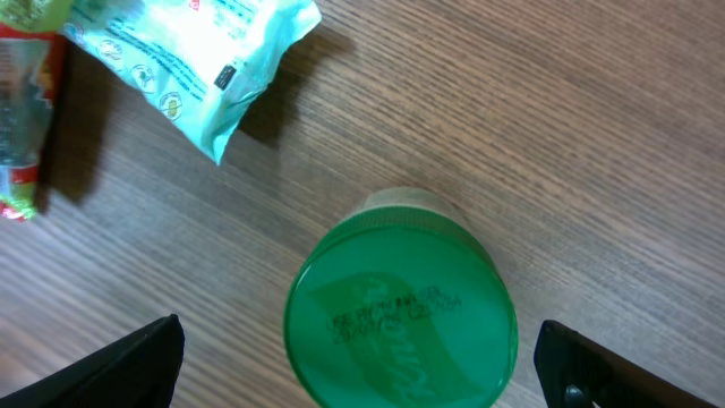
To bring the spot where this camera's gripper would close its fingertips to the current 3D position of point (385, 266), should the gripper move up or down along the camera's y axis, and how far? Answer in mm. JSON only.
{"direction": "up", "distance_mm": 18}

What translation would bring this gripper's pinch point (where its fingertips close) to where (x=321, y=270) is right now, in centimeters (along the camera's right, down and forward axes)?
(-1.0, -1.6, 0.7)

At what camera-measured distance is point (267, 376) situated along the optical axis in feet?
0.676

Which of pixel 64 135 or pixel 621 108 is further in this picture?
pixel 64 135

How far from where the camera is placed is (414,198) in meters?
0.139

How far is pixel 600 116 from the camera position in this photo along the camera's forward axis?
0.161 metres

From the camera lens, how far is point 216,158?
0.161m

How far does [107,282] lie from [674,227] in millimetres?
295

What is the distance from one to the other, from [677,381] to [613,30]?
0.165 meters

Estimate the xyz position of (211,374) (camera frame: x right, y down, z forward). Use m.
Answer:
(-0.086, 0.100, 0.211)

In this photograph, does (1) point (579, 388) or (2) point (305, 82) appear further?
(2) point (305, 82)

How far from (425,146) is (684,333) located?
0.488ft

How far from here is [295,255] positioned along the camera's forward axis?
19.2 cm

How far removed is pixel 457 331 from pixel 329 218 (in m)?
0.100

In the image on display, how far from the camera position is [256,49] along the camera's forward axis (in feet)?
0.489

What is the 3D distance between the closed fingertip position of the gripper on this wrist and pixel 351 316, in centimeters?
0.8

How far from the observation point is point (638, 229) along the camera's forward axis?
0.165m

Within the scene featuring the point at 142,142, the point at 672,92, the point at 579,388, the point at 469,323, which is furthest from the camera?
the point at 142,142

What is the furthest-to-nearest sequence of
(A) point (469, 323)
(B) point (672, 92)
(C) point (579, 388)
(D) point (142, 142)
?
(D) point (142, 142) > (B) point (672, 92) > (A) point (469, 323) > (C) point (579, 388)

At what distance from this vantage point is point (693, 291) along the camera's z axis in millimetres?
166

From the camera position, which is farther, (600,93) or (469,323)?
(600,93)

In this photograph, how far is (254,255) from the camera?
0.195 m

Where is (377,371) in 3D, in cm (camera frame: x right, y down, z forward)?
(0.5, 4.8, 10.4)

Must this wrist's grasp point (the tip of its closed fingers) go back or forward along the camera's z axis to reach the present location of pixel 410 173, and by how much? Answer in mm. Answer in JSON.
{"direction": "forward", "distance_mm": 82}

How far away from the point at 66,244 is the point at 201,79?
143 millimetres

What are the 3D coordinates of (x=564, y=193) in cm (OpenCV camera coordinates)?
(9.4, -0.4, 16.8)

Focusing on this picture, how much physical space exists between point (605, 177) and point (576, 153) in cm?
1.7
